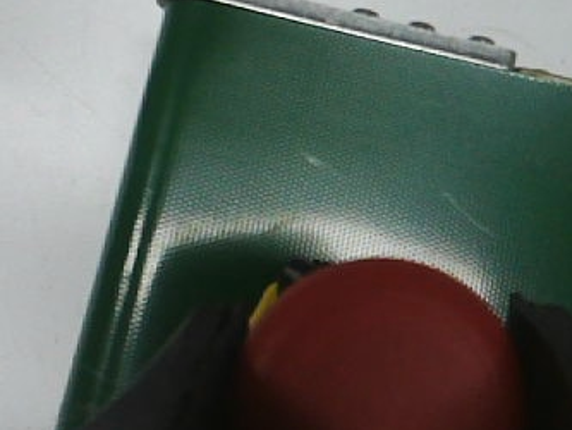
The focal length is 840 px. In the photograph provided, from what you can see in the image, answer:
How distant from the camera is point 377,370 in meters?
0.108

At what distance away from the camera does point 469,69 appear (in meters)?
0.185

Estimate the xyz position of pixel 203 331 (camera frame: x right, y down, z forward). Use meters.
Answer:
(-0.011, 0.015, 0.113)

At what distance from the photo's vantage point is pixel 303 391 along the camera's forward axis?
4.28 inches

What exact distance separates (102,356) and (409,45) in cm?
9.3

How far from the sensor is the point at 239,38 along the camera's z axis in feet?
0.605

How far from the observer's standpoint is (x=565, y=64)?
0.259m

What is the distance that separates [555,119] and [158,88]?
0.089 metres

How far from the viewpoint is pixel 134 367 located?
0.179 metres

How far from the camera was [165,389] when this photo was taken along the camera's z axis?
0.323ft

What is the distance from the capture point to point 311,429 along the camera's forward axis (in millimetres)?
107

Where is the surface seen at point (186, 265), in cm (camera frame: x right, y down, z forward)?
(-2.1, 1.1, 18.1)

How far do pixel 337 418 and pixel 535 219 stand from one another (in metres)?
0.094

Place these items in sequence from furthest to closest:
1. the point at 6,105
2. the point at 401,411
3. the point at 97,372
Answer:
1. the point at 6,105
2. the point at 97,372
3. the point at 401,411

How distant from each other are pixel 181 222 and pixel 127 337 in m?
0.026

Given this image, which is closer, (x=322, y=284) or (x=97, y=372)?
(x=322, y=284)

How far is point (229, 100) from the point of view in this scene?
0.603 feet

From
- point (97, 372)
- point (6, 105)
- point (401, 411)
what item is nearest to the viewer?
point (401, 411)

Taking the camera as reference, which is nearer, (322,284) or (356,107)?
(322,284)

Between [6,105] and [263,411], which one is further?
[6,105]

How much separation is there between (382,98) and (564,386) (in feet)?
0.325

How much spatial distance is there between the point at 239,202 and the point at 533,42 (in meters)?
0.128

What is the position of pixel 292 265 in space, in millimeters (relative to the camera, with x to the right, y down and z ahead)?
(2, 11, 181)
